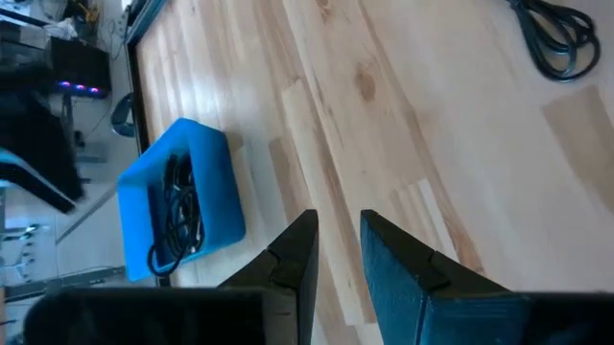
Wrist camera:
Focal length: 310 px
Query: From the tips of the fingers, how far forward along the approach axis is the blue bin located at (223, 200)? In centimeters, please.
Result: Approximately 28.0 cm
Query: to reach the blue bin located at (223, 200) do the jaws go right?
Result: No
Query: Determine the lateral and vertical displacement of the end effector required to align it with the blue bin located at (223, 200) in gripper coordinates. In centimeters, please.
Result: Left: 12.6 cm, down: 11.8 cm
